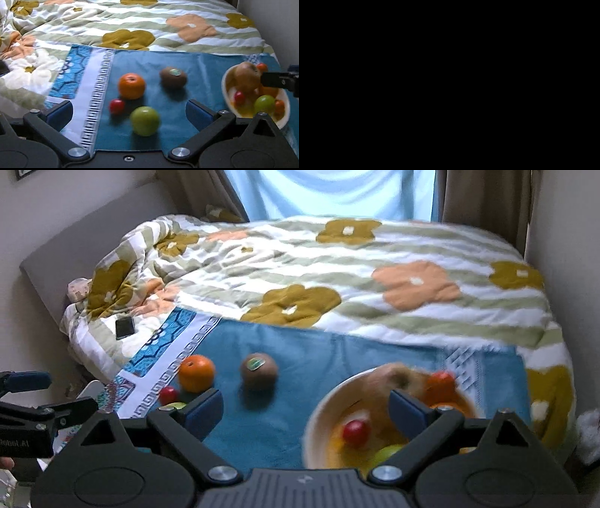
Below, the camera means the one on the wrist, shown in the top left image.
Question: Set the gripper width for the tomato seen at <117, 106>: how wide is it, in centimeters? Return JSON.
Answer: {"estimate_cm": 3.1}

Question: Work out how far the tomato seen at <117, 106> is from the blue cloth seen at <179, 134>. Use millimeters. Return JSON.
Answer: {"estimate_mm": 132}

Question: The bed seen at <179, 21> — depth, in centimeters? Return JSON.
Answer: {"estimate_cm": 97.3}

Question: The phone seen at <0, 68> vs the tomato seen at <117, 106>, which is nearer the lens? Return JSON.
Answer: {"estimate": "tomato"}

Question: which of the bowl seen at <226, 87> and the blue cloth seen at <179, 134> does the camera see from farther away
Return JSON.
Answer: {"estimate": "bowl"}

